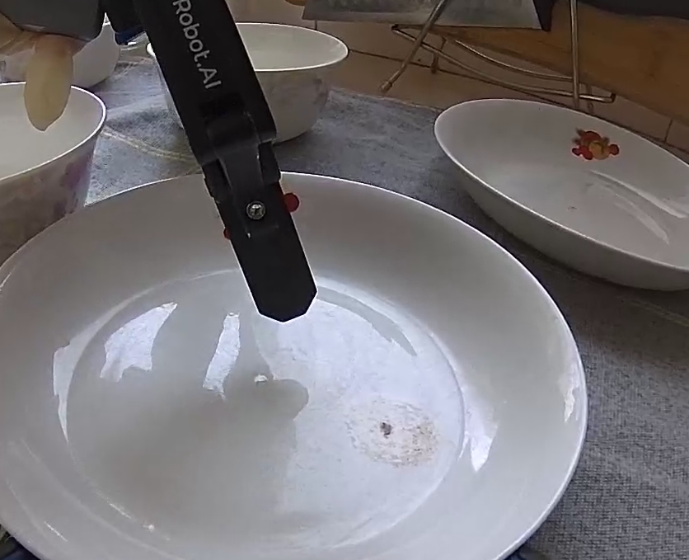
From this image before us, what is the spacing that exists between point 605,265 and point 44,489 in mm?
224

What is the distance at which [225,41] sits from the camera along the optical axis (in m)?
0.129

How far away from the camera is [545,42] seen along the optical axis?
39.1 centimetres

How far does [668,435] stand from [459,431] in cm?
9.6

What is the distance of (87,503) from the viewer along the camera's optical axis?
12.6 centimetres

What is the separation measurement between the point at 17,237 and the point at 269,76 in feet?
0.482

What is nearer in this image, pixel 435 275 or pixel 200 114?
pixel 200 114

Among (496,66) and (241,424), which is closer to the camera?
(241,424)

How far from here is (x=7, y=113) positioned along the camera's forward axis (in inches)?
10.00

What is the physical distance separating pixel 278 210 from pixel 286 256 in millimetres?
13

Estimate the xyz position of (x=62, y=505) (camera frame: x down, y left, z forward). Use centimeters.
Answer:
(4.8, 6.1, 11.6)

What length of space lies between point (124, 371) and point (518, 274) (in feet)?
0.397

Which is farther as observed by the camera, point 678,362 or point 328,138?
point 328,138

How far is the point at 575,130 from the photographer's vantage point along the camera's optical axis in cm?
37.2

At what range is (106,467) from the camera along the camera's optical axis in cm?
13.8

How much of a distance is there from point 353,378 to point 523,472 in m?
0.060

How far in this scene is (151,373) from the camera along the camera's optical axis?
16.5 cm

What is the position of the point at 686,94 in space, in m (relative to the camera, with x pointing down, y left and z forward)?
(-0.135, -0.236, 0.362)

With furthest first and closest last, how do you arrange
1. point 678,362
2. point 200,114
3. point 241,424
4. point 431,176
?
point 431,176
point 678,362
point 241,424
point 200,114

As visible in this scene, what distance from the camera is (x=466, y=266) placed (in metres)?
0.197

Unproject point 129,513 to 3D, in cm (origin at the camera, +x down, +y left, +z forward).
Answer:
(5.3, 5.0, 12.8)

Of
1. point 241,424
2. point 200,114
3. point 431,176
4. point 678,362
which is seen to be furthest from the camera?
point 431,176

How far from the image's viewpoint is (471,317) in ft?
0.618
